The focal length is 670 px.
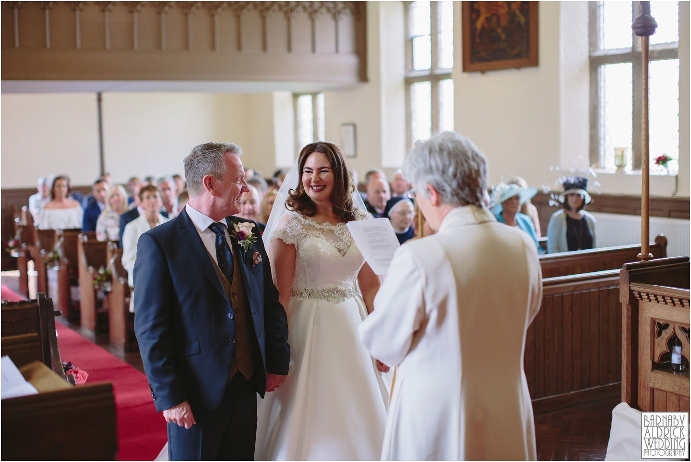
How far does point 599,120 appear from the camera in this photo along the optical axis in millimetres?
9492

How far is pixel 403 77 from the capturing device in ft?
42.6

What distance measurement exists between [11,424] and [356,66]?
11.8m

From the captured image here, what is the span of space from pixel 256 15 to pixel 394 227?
7.29 metres

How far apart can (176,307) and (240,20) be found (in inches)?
399

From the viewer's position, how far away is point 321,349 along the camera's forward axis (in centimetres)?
286

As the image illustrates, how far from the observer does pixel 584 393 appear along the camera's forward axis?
472 centimetres

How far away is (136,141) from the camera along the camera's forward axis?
1614 cm

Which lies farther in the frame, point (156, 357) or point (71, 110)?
point (71, 110)

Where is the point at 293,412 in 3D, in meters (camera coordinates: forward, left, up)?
(2.76, 0.21, -0.75)

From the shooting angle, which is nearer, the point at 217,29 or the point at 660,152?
the point at 660,152

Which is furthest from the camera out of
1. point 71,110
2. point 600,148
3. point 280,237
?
point 71,110

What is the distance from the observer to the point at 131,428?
4.36 metres

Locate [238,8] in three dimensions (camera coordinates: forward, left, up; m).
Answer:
(11.59, 1.86, 3.87)

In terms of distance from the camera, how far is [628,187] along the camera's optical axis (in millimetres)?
8586

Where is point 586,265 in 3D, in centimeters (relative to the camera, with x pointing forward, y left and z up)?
(550, -199, -28)

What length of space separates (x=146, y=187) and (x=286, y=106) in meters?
9.81

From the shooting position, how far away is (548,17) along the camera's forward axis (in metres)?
9.44

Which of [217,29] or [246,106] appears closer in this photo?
[217,29]

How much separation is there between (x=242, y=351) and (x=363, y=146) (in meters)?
11.2

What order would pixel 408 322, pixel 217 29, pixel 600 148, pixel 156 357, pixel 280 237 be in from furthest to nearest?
pixel 217 29 > pixel 600 148 > pixel 280 237 > pixel 156 357 > pixel 408 322

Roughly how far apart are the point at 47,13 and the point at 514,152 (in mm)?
7495

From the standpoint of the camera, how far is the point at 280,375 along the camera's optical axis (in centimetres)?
264
